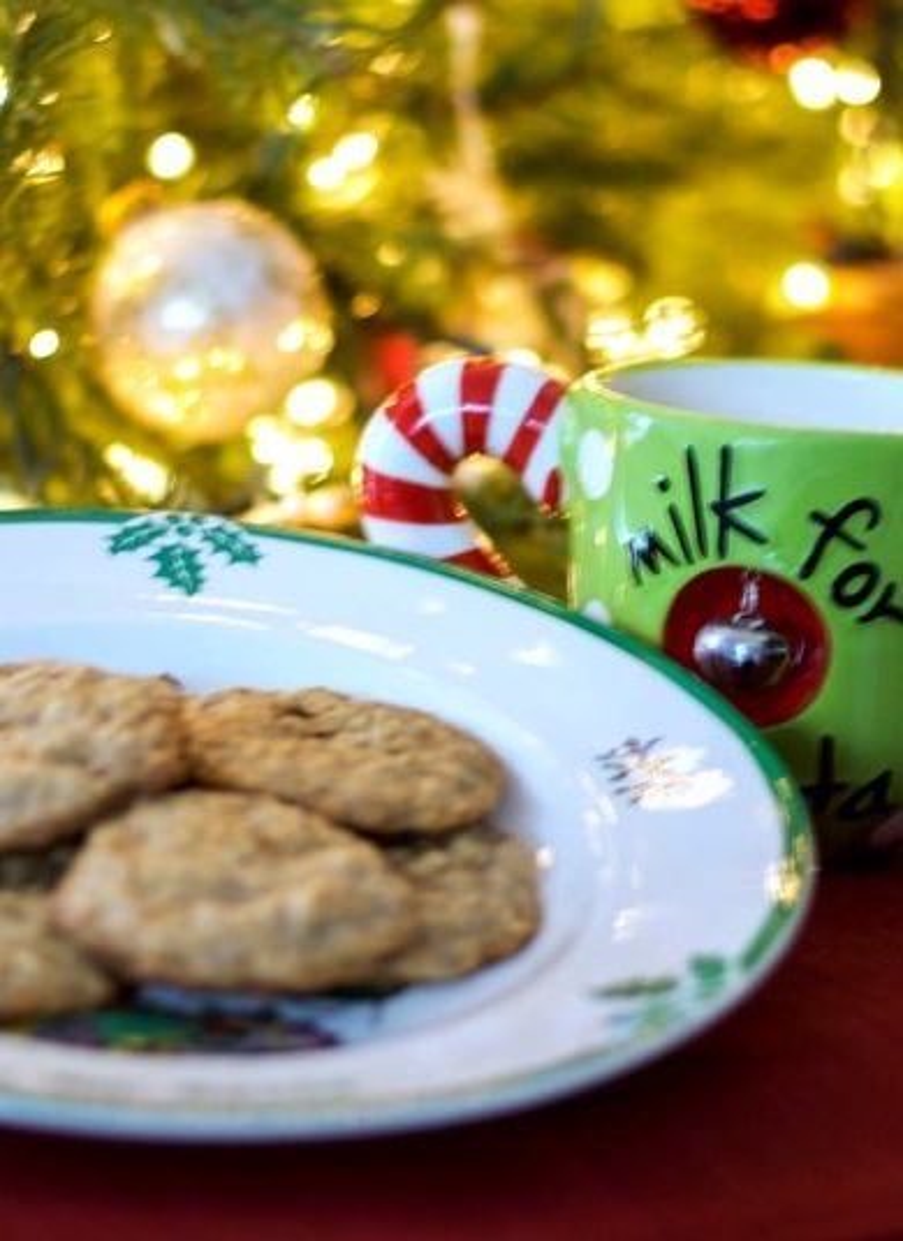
The z-distance from the camera to the spot at (184, 762) is 22.3 inches.
The oatmeal cookie at (235, 897) sits 20.5 inches from the camera.
The spot at (772, 255) sits 42.7 inches from the camera.
Between the spot at (760, 332) and the gold ornament ball at (207, 318), the nearer to the camera turns out to be the gold ornament ball at (207, 318).
Relative to the camera, the spot at (695, 526) sits at a depth of 24.4 inches.
The segment joining the gold ornament ball at (207, 318) and the oatmeal cookie at (235, 897) has a length of 13.2 inches.
The spot at (184, 762) and the spot at (695, 526) sit about 5.4 inches from each other.
